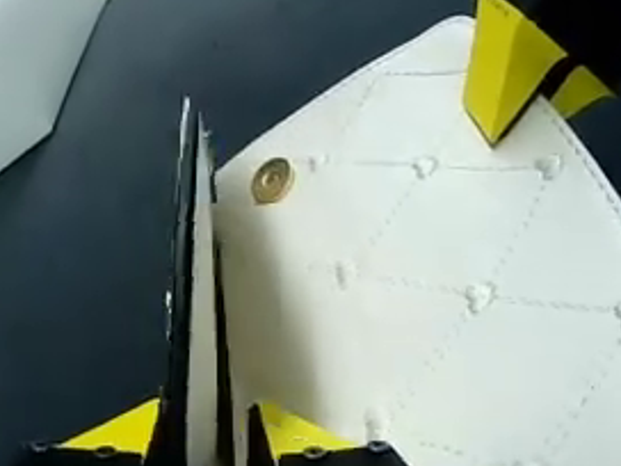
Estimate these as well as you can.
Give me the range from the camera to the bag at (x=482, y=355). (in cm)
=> 10.7 centimeters
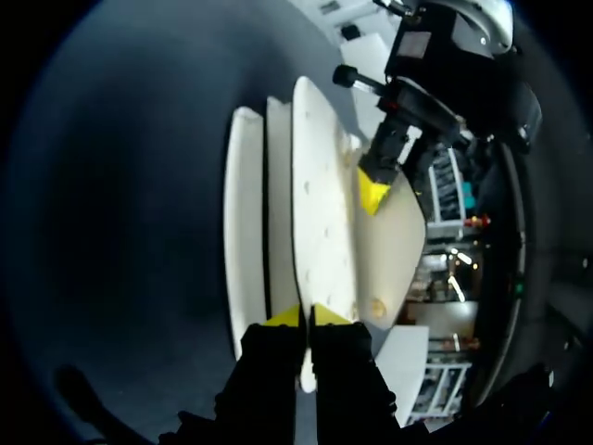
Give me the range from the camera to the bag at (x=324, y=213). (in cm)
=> 12.9 centimeters
